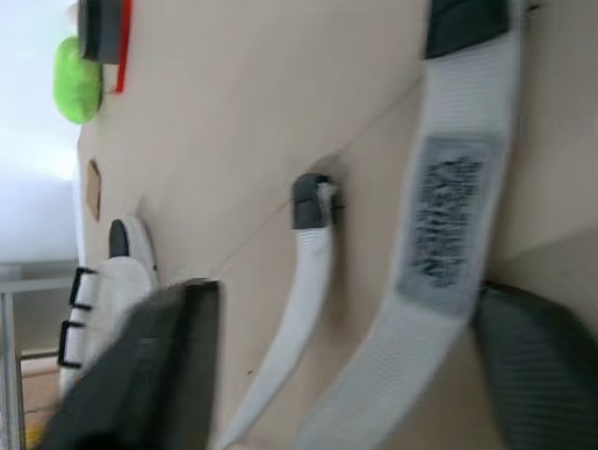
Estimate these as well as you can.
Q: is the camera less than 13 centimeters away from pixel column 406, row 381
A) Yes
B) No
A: A)
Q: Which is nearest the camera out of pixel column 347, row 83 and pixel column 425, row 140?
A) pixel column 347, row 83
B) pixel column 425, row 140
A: B)
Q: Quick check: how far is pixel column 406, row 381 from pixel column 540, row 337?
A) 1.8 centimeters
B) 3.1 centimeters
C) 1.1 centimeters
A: B)
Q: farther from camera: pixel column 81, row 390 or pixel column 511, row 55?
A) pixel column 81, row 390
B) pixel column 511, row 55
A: B)
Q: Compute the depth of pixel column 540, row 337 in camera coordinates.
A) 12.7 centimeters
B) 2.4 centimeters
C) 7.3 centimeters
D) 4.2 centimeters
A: C)
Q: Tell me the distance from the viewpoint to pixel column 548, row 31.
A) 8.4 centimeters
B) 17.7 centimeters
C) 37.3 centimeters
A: A)
